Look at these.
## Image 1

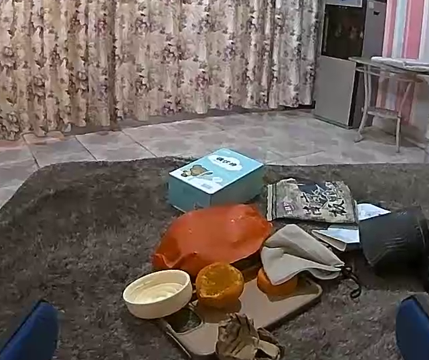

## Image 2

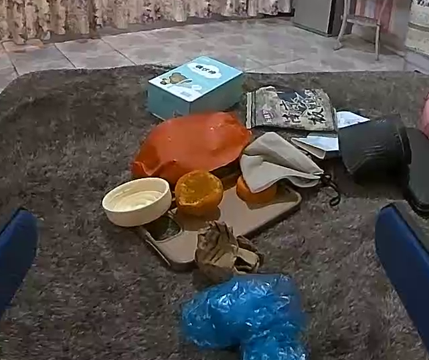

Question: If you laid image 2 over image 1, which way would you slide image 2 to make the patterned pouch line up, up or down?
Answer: Down

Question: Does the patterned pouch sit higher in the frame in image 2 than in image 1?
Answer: Yes

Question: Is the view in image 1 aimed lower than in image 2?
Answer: No

